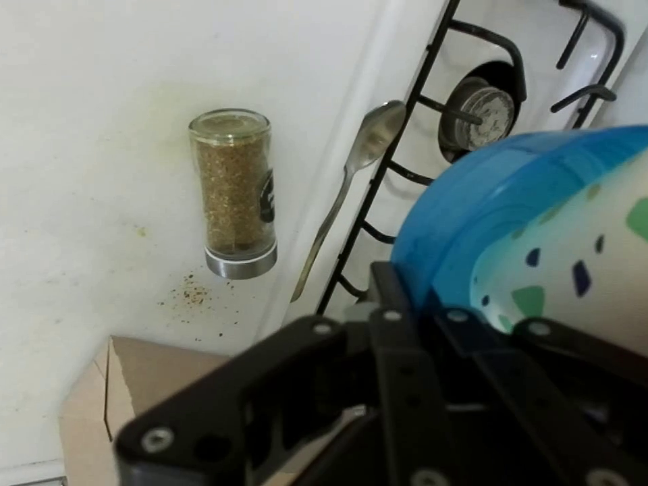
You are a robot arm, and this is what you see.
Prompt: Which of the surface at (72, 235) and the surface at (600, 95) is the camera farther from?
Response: the surface at (600, 95)

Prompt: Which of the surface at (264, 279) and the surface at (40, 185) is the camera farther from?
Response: the surface at (264, 279)

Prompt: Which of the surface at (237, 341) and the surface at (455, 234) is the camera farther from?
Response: the surface at (237, 341)

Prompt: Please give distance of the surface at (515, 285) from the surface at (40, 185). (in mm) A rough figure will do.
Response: approx. 231 mm

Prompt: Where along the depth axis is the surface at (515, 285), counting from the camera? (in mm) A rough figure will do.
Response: approx. 153 mm

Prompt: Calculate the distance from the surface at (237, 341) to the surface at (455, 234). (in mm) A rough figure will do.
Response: approx. 269 mm

